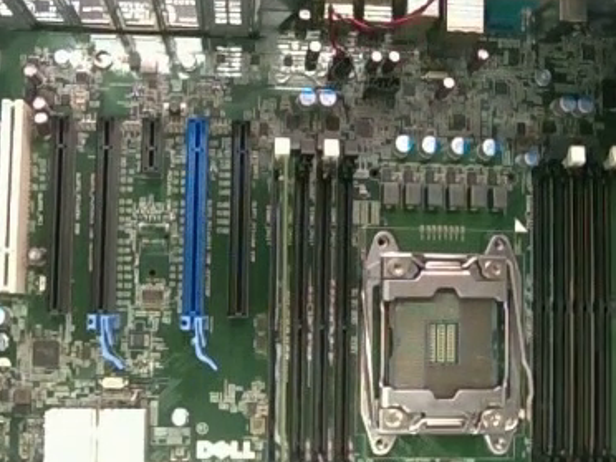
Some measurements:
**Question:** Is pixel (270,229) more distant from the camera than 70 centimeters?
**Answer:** No.

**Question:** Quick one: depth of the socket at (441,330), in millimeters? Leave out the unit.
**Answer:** 306

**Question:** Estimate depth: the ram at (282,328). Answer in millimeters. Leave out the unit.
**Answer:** 300

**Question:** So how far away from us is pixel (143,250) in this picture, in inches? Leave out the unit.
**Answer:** 11.8

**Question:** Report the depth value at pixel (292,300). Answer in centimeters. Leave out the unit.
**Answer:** 30.2

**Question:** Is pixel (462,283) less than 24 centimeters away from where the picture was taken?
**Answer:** No.

